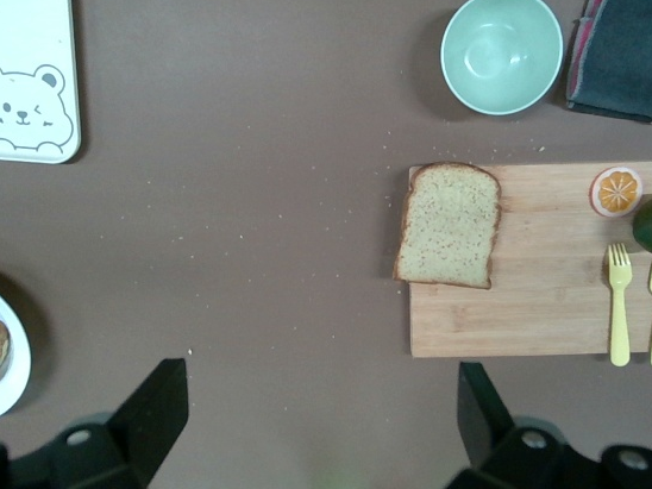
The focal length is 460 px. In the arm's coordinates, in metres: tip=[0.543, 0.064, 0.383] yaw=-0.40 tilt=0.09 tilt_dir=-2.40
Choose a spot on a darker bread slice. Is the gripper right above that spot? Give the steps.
Darker bread slice: pixel (451, 212)
Going straight down, the gripper lands at: (357, 191)
Offset right in the image: about 0.105 m
Offset up in the image: about -0.019 m
Image right, in the arm's axes = (cos(yaw), sin(yaw)) = (cos(-0.40), sin(-0.40)) = (0.921, -0.389)
Image up, in the arm's axes = (-sin(yaw), cos(yaw)) = (0.389, 0.921)
Move = offset right * image right + offset up * image up = 0.105 * (0.921, -0.389) + (-0.019) * (0.389, 0.921) = (0.089, -0.058) m
Goal = tip + move = (0.543, 0.064) + (0.089, -0.058) = (0.632, 0.006) m
Length of the move = sqrt(0.089^2 + (-0.058)^2) = 0.106 m
Lined up (within 0.02 m)? 0.106 >= 0.02, so no
